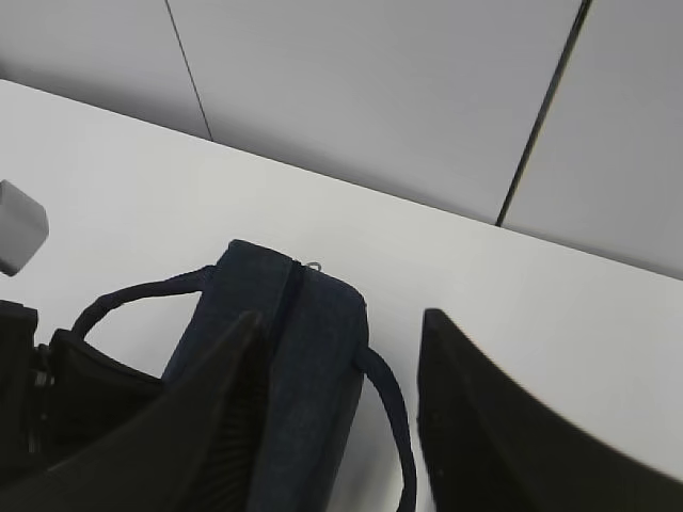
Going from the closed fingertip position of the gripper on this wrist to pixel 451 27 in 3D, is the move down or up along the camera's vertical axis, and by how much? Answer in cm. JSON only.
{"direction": "up", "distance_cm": 18.3}

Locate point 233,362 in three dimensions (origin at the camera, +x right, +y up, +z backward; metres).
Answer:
(-0.019, -0.022, -0.092)

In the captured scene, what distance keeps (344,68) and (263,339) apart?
0.409m

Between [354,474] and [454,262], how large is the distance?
0.223 m

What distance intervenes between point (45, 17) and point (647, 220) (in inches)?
26.48

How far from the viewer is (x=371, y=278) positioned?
531 mm

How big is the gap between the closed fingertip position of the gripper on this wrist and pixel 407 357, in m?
0.382

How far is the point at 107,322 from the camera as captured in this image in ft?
1.713

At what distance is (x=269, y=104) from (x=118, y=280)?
244 mm

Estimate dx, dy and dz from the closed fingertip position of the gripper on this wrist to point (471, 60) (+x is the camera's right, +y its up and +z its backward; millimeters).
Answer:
(101, 164, -293)

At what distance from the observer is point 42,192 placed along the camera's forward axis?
60.9 cm

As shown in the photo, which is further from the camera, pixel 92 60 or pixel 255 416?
pixel 92 60

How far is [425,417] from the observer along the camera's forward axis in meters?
0.109

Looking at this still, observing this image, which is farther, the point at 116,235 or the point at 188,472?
the point at 116,235

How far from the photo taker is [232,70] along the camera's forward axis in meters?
0.548

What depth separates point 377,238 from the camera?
555 mm

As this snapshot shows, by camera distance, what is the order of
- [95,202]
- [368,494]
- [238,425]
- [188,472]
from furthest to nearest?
[95,202] > [368,494] > [238,425] > [188,472]

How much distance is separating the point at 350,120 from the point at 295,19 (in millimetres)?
117

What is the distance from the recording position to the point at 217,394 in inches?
3.25

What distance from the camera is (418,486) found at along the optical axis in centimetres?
41.6

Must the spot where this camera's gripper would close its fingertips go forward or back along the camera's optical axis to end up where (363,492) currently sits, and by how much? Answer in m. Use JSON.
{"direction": "forward", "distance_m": 0.304}

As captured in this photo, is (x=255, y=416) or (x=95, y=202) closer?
(x=255, y=416)

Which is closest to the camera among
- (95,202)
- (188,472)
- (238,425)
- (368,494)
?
(188,472)

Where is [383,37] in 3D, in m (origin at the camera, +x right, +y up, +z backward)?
(0.033, 0.163, -0.431)

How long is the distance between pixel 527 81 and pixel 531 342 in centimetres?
23.6

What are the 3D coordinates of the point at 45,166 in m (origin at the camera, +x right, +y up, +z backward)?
(-0.355, 0.083, -0.629)

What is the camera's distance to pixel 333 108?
53.0 cm
